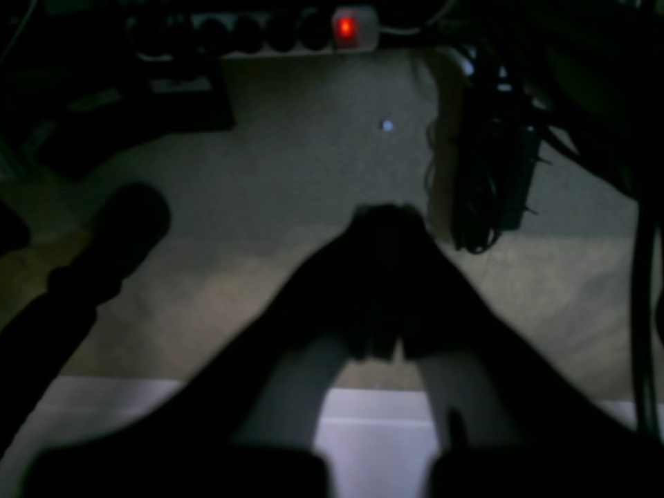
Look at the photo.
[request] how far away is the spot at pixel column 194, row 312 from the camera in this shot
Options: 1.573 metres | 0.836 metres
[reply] 0.836 metres
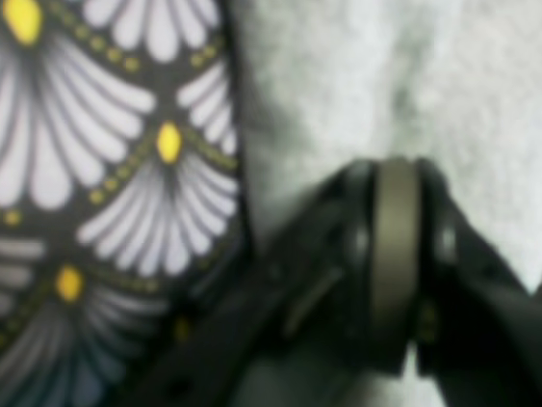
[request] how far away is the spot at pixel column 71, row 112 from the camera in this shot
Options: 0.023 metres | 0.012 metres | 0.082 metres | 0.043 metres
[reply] 0.082 metres
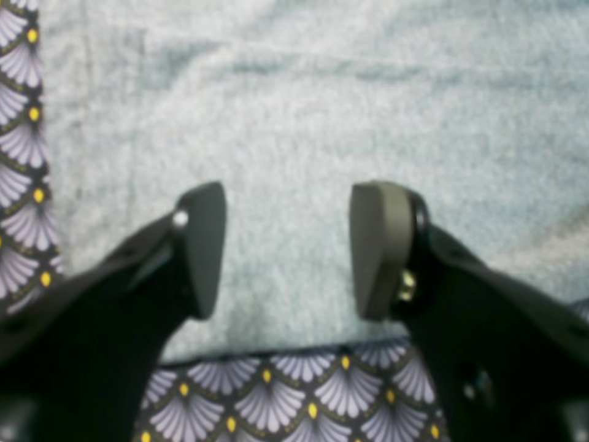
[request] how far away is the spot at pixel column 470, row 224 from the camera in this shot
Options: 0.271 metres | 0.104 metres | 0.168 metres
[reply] 0.168 metres
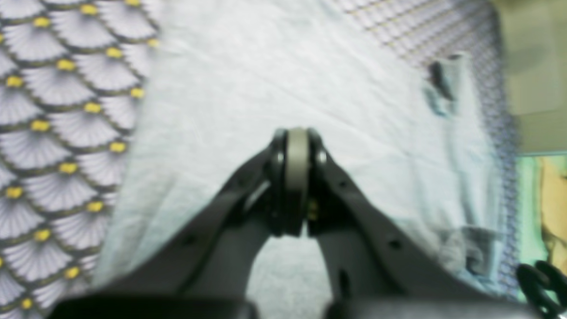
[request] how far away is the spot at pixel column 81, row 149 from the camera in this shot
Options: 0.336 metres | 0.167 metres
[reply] 0.167 metres
